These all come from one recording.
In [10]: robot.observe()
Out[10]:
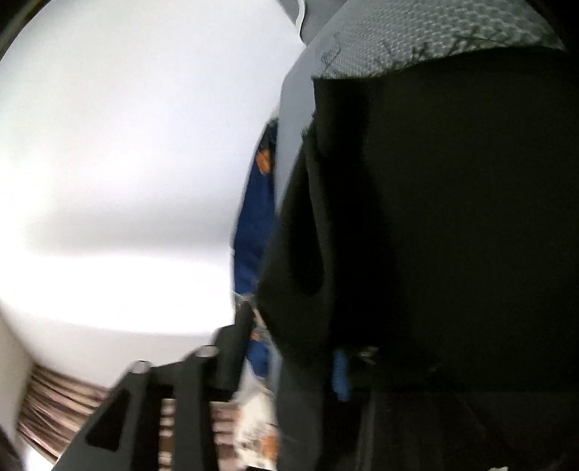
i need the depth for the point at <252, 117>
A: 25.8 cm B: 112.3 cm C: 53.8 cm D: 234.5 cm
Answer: C: 53.8 cm
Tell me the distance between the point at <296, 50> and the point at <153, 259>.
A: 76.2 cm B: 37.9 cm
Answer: A: 76.2 cm
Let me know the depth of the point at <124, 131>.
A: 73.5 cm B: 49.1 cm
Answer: B: 49.1 cm
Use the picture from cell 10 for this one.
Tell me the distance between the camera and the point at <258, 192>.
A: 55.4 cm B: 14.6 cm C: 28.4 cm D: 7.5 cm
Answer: A: 55.4 cm
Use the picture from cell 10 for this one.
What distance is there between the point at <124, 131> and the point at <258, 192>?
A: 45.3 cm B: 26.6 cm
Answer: A: 45.3 cm
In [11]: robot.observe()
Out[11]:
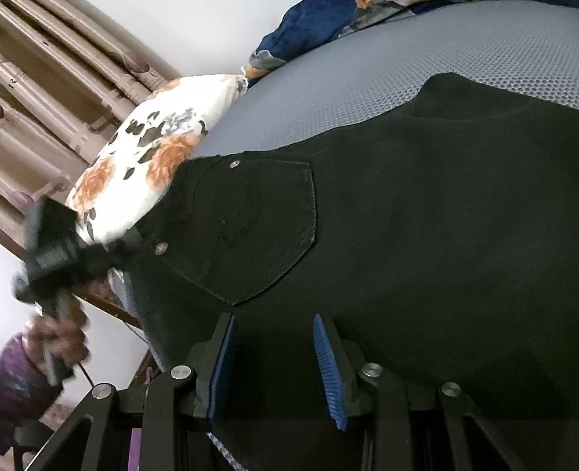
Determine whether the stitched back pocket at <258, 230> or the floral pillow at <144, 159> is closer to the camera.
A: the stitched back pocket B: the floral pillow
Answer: A: the stitched back pocket
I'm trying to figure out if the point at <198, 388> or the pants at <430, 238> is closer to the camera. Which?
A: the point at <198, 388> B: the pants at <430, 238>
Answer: A: the point at <198, 388>
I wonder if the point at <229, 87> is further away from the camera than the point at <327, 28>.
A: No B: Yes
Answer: B: Yes
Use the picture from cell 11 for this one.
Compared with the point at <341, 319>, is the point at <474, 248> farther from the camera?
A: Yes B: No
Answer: B: No
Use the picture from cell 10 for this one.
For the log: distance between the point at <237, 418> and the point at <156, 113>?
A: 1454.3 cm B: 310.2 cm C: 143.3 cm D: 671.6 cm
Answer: C: 143.3 cm
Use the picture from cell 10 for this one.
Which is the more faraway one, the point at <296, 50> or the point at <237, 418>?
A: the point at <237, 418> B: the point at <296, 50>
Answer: A: the point at <237, 418>
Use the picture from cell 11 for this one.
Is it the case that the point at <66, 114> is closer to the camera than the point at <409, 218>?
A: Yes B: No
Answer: B: No
